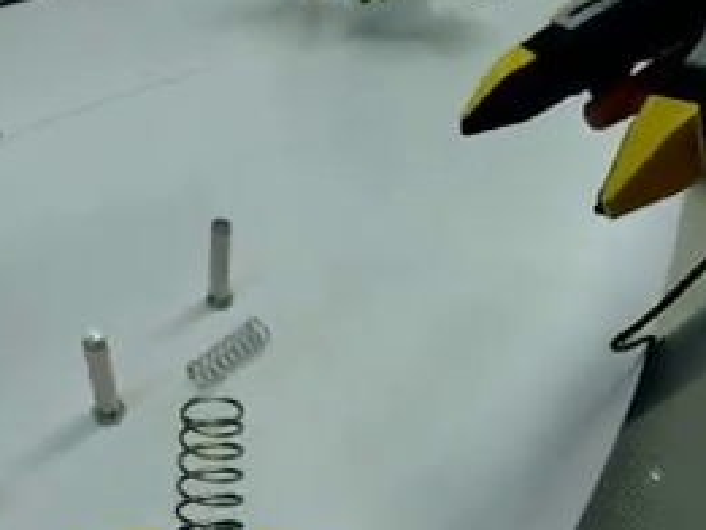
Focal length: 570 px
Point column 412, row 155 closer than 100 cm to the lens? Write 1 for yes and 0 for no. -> 1
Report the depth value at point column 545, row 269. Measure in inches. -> The depth is 17.0 in.
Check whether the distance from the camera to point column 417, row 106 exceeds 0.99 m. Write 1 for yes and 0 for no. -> 0
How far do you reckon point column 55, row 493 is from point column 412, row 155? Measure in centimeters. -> Just about 43.0 cm.
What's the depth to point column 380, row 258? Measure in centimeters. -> Roughly 40.8 cm.
